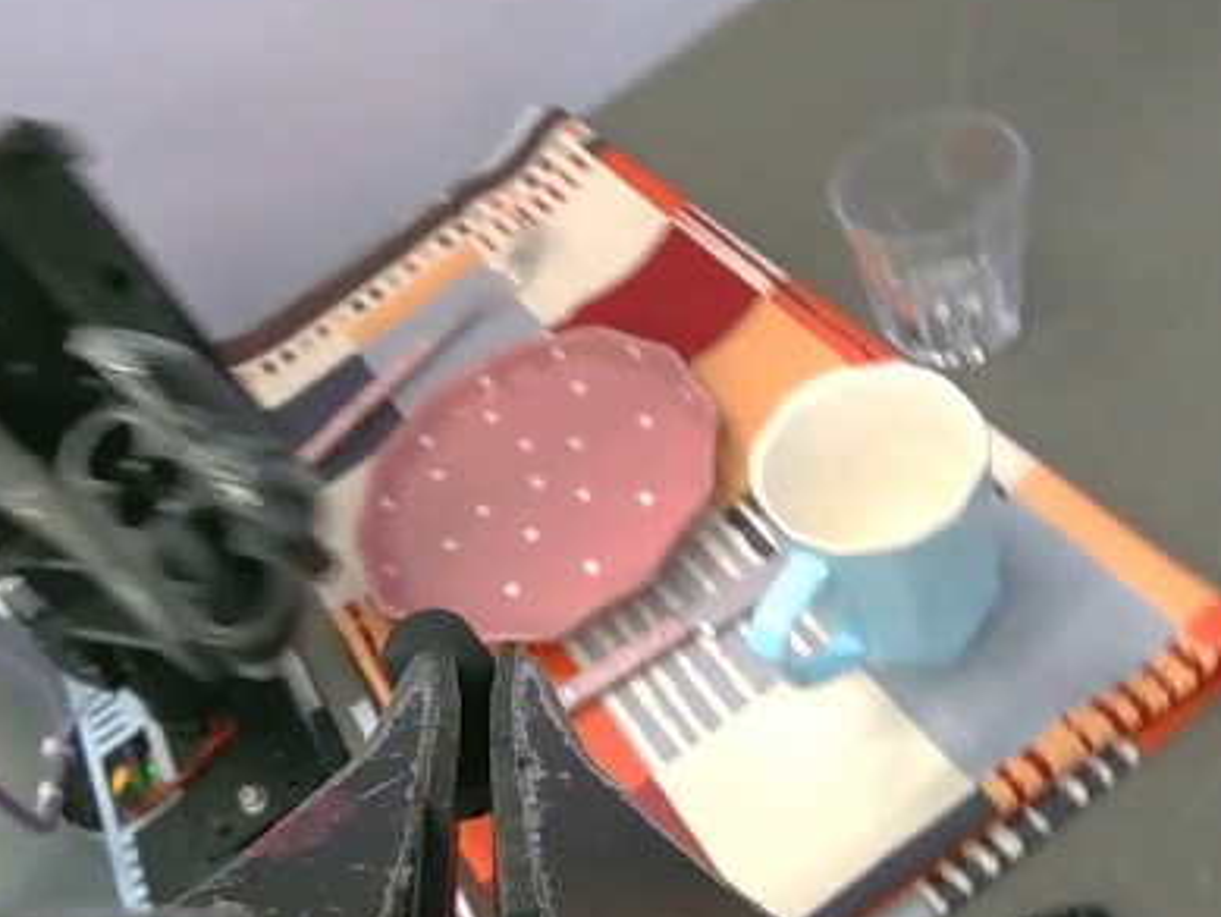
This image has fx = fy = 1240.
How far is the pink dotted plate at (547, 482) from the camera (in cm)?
62.2
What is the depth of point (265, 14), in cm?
74.7
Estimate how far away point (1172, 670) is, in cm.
44.8
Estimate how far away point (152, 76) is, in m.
0.74
